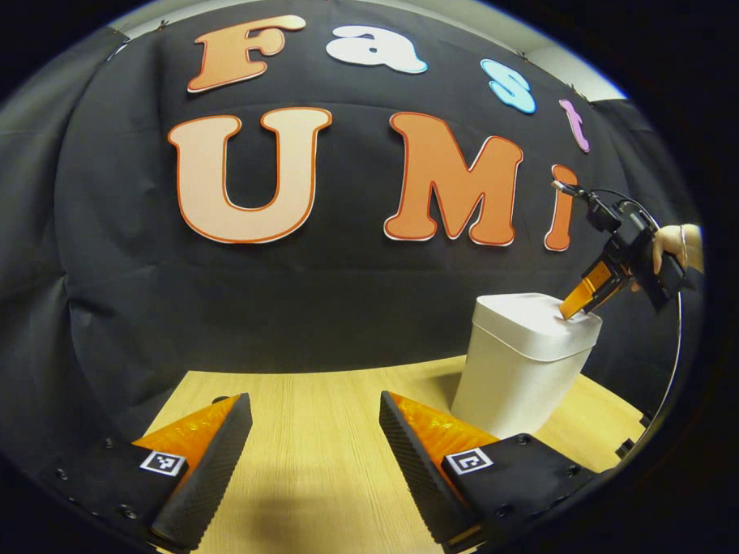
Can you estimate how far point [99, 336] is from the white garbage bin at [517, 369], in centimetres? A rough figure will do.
Around 76 cm.
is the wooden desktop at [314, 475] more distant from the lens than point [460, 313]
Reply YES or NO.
NO.
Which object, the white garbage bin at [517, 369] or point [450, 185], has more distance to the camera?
It's point [450, 185].
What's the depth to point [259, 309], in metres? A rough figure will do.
Approximately 0.53 m.
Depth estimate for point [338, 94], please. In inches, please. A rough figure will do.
Approximately 15 in.
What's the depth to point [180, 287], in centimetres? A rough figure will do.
About 46 cm.
